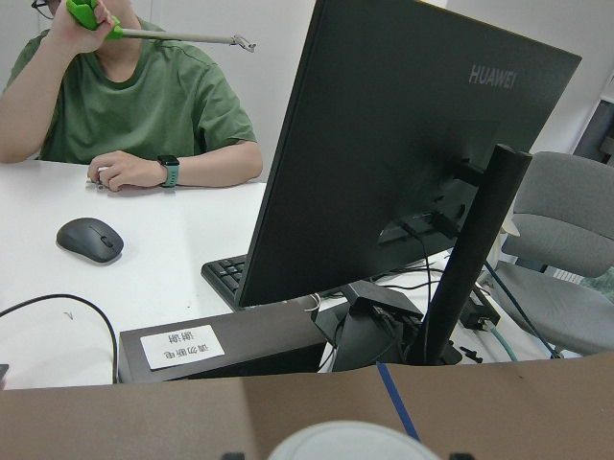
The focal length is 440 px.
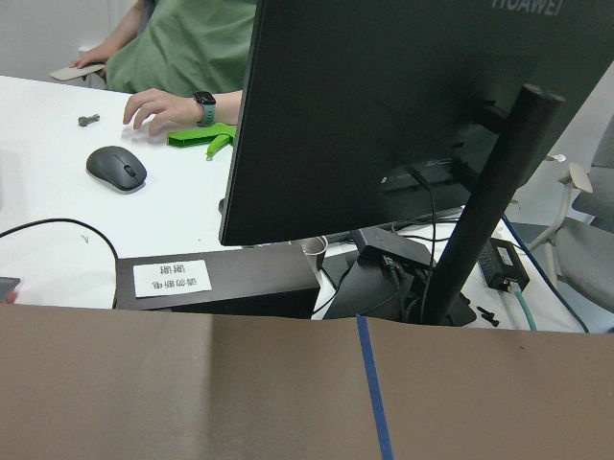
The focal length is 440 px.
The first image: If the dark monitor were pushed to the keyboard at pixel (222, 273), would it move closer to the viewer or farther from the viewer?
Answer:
farther
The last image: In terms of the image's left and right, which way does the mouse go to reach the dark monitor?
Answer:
right
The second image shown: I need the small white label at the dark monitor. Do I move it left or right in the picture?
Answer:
right
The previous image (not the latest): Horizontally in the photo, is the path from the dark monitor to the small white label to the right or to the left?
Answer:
left
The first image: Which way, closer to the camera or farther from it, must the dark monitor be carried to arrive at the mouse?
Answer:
farther
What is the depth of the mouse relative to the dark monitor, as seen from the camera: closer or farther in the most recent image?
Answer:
farther
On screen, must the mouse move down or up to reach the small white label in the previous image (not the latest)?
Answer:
down
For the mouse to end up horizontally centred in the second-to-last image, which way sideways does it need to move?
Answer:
right
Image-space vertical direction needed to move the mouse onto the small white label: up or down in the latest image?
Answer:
down
